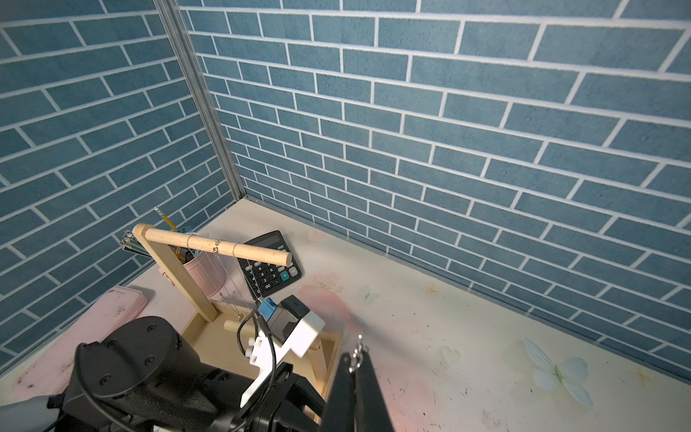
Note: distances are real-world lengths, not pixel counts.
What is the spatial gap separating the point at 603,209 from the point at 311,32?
54.9cm

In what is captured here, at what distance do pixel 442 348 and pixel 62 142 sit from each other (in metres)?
0.840

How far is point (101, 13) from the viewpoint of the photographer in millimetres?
469

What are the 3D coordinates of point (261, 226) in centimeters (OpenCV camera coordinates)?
(-26.1, 0.8, 72.2)

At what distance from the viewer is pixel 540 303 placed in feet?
1.722

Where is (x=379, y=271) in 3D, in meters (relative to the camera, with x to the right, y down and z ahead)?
(0.078, 0.112, 0.610)

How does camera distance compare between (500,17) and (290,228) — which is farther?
(290,228)

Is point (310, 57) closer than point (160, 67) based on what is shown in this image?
Yes

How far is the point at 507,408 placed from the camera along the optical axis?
41.7 centimetres

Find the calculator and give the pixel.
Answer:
(269, 262)

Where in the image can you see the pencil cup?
(202, 276)

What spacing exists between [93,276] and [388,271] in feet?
2.346

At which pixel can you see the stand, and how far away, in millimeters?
(179, 276), 424 millimeters

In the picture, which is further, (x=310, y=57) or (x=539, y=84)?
(x=310, y=57)

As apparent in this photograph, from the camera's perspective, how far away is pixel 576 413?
410mm

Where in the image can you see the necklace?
(357, 351)

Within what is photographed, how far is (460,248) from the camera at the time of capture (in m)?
0.543

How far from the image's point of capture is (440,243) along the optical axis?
22.18 inches

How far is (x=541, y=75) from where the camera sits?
0.318 meters

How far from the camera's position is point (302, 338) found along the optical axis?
0.227m

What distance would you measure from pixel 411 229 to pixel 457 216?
4.54 inches
